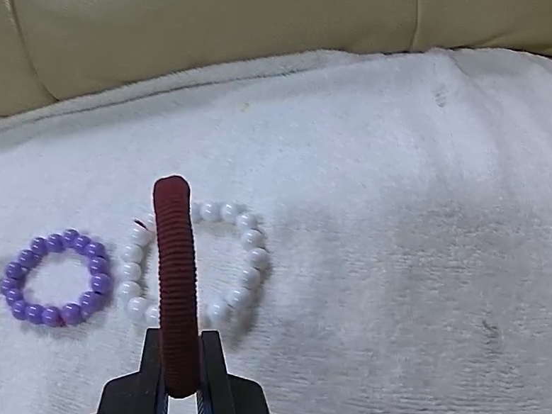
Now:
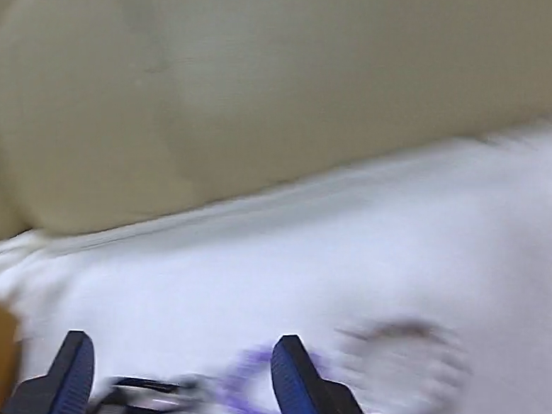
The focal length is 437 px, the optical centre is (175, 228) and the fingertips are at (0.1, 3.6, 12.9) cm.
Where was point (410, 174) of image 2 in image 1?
[258, 76]
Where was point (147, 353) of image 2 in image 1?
out of view
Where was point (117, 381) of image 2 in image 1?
out of view
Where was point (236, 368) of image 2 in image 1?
[23, 257]
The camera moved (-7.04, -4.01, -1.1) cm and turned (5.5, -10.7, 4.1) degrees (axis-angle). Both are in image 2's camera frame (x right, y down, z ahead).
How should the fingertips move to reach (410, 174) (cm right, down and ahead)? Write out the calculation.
In image 1: (258, 76)
Lens distortion: too large to triangulate
Depth by eye ≈ 27.5 cm
Right of the camera ≈ 16.6 cm
Down from the camera ≈ -3.9 cm
Offset = (right, down, depth) - fingertips = (16.6, -3.9, 27.5) - (0.1, 3.6, 12.9) = (16.5, -7.5, 14.6) cm
Would the fingertips close on that exact spot? no
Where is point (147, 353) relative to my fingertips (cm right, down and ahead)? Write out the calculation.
In image 1: out of view, so can't triangulate
Depth by eye ≈ 28.6 cm
Right of the camera ≈ -1.9 cm
Down from the camera ≈ 8.4 cm
Offset = (right, down, depth) - fingertips = (-1.9, 8.4, 28.6) - (0.1, 3.6, 12.9) = (-2.0, 4.8, 15.7) cm
Would the fingertips close on that exact spot? no
